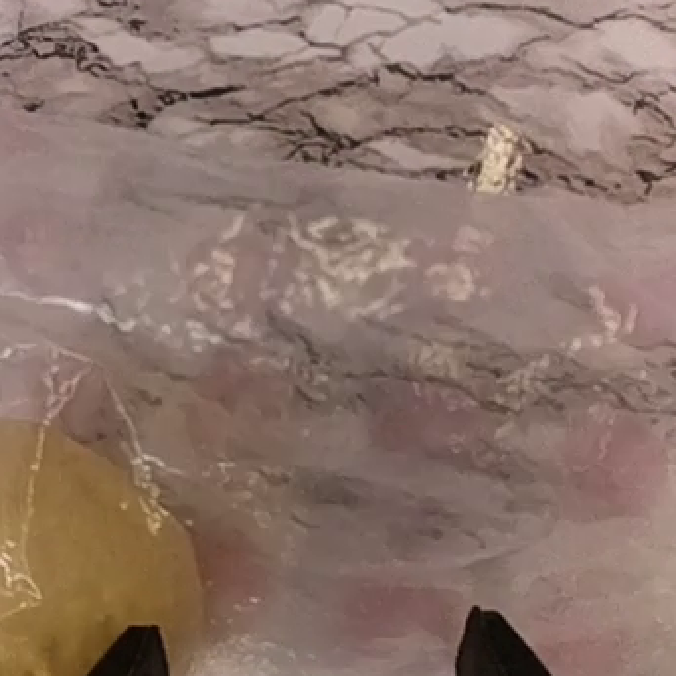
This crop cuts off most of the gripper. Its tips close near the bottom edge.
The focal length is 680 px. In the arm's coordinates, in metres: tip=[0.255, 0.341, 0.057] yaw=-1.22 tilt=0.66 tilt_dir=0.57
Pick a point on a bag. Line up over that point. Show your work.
Bag: pixel (639, 431)
Where the gripper would land: (343, 585)
Gap right in the picture ≈ 0.064 m
Gap up in the picture ≈ 0.031 m
Picture right, in the arm's axes = (cos(yaw), sin(yaw)) = (cos(-1.22), sin(-1.22)) = (0.344, -0.939)
Picture up, in the arm's axes = (-sin(yaw), cos(yaw)) = (0.939, 0.344)
Move = gap right × picture right + gap up × picture up = 0.064 × (0.344, -0.939) + 0.031 × (0.939, 0.344) = (0.051, -0.049) m
New position = tip + move = (0.255, 0.341) + (0.051, -0.049) = (0.306, 0.292) m
Distance to move = √(0.051² + (-0.049)²) = 0.071 m
Lined up before the move (within 0.02 m)? 0.071 ≥ 0.02, so no
